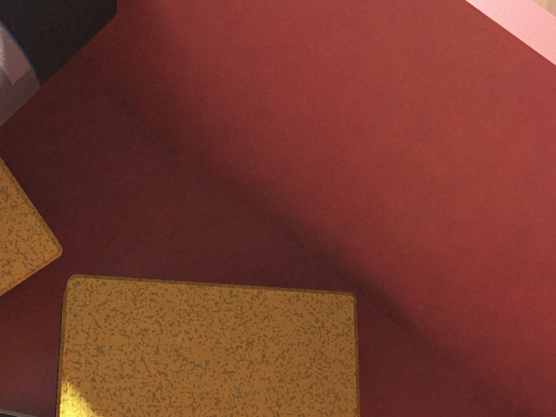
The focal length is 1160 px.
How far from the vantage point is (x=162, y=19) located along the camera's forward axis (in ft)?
1.43

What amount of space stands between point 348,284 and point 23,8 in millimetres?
190

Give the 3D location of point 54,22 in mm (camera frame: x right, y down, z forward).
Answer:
(-76, -63, 396)

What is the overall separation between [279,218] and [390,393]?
0.09 meters

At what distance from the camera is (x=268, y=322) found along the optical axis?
452 mm

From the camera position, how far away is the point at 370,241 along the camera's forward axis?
455 mm

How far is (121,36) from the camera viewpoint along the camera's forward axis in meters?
0.47

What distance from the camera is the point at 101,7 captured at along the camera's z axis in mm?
410

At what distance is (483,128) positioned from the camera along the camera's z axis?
34.5 cm

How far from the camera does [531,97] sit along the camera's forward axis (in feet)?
1.04

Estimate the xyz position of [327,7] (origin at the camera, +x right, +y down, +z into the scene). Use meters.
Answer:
(0.015, -0.061, 0.354)

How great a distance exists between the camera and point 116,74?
0.51 metres

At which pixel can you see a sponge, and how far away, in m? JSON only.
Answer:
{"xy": [206, 386], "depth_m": 0.437}

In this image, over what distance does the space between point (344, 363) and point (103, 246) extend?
0.12 metres
